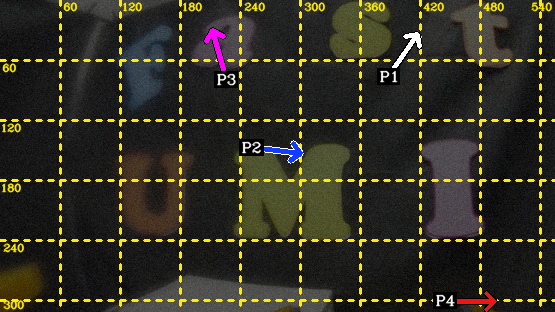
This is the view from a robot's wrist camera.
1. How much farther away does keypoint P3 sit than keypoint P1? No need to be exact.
roughly 20 centimetres
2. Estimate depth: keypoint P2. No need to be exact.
roughly 91 centimetres
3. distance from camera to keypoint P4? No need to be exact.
roughly 64 centimetres
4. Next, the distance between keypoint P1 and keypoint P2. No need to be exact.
roughly 56 centimetres
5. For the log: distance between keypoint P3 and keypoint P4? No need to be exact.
roughly 136 centimetres
